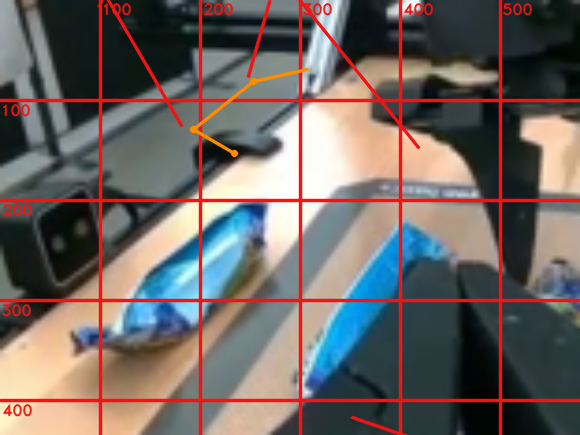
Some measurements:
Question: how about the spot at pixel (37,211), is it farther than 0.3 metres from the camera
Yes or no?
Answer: yes

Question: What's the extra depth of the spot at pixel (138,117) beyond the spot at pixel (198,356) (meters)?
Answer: 3.054 metres

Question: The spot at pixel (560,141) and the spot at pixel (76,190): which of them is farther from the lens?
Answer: the spot at pixel (560,141)

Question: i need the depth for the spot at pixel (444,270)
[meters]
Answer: 0.100 metres

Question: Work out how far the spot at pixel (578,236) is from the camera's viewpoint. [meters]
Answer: 0.457 metres

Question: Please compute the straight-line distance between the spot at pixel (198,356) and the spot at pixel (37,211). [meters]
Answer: 0.115 metres

